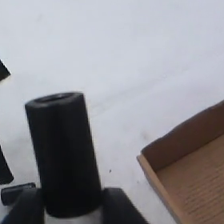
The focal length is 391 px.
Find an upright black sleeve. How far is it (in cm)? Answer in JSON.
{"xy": [61, 153], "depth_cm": 11.1}
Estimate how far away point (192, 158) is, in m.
0.375
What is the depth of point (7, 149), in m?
0.445
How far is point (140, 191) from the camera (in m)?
0.369
